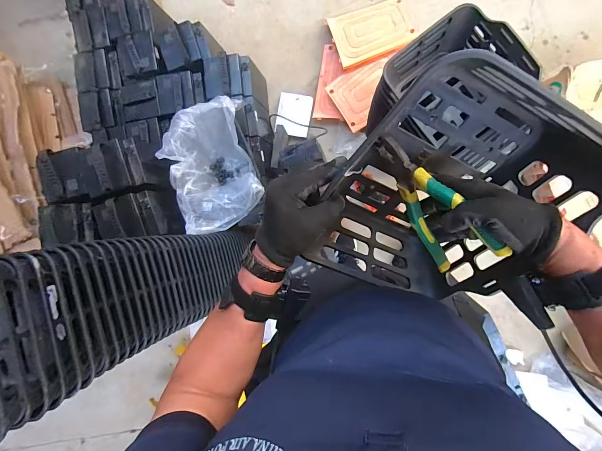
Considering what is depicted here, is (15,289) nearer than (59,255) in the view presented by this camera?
Yes

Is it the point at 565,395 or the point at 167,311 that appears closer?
the point at 167,311

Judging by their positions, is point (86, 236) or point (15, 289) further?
point (86, 236)

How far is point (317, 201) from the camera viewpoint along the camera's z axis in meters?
0.351

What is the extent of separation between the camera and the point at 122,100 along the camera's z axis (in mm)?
1126

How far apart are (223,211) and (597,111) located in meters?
1.393

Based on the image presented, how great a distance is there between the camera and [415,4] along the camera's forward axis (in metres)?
1.120

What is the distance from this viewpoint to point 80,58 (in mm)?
1045

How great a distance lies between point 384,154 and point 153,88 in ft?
3.520

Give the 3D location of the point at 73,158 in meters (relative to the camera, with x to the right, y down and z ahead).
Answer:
(-0.683, -0.203, 0.920)

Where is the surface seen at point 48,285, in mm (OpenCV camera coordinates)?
(-419, 99, 515)

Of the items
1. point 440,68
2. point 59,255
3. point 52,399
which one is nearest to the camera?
point 440,68

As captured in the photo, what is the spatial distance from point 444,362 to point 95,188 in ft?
3.480

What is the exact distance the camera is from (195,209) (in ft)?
3.559

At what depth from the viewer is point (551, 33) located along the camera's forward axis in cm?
105.3

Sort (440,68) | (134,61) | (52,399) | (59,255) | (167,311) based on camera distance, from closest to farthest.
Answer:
(440,68) → (52,399) → (59,255) → (167,311) → (134,61)

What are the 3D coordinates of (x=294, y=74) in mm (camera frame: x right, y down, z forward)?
(-27, -660, 1276)

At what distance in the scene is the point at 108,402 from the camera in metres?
1.454

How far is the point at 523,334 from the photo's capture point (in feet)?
4.044

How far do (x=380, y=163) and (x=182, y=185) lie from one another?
2.833 ft

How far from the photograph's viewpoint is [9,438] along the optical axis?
1.198 meters

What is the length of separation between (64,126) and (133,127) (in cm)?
36.4

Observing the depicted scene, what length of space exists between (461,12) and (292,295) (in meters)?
0.680
